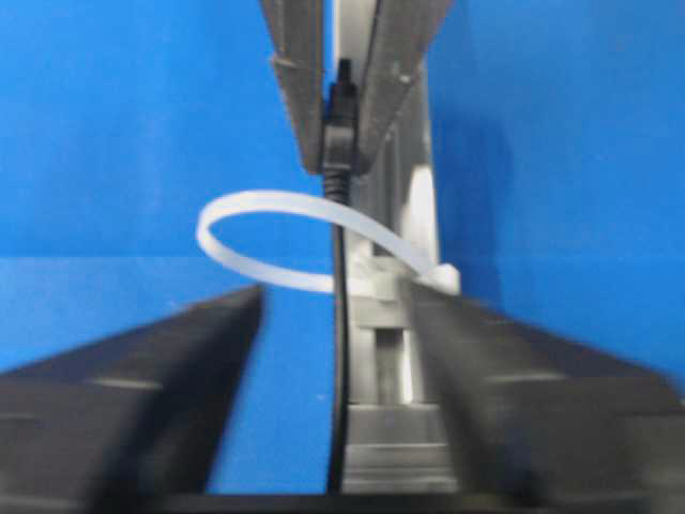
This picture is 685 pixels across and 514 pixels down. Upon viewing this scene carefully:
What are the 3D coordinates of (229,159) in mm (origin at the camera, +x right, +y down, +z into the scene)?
(-38, -38, 246)

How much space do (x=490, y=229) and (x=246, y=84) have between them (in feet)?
0.349

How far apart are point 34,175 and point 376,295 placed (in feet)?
0.456

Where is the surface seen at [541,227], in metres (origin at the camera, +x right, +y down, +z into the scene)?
(0.067, -0.013, 0.229)

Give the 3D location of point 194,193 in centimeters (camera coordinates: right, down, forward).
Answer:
(-5.0, -2.5, 24.0)

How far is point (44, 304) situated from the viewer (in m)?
0.223

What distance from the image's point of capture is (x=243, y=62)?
265mm

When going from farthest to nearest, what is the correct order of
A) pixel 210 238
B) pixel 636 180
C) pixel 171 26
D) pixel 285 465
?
pixel 171 26 → pixel 636 180 → pixel 285 465 → pixel 210 238

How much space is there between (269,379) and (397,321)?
4.9 cm

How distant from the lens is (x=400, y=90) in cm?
16.7

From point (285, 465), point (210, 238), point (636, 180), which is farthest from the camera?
point (636, 180)

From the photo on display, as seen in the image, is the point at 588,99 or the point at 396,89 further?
the point at 588,99

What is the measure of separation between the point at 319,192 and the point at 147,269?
6.3 cm

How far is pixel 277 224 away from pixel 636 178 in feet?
0.402

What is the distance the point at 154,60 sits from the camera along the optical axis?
26.8cm

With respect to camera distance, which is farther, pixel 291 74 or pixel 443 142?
pixel 443 142

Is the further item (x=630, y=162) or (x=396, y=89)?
(x=630, y=162)

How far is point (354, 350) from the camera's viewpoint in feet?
0.598

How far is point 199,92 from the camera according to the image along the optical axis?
0.260m

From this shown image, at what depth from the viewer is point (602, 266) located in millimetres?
222

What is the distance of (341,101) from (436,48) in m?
0.099

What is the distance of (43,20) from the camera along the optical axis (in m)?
0.280

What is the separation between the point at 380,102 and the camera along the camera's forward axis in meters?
0.169
